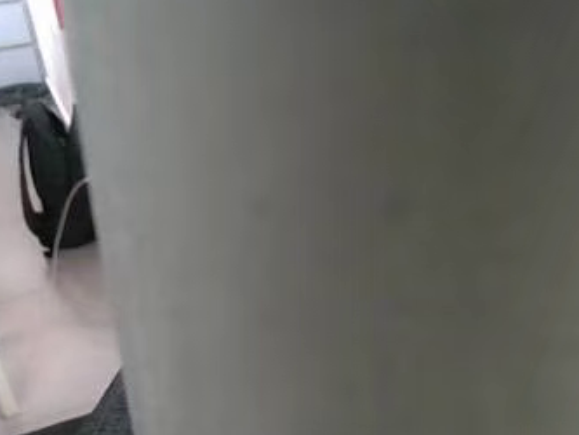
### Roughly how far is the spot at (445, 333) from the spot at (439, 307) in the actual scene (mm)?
2 millimeters.

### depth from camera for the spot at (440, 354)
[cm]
5.2 centimeters.

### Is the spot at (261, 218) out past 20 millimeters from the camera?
Yes.

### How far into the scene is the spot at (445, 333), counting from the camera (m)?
0.052 meters.

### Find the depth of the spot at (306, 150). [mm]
50 millimeters.

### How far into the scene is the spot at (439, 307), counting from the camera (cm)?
5.2 centimeters.

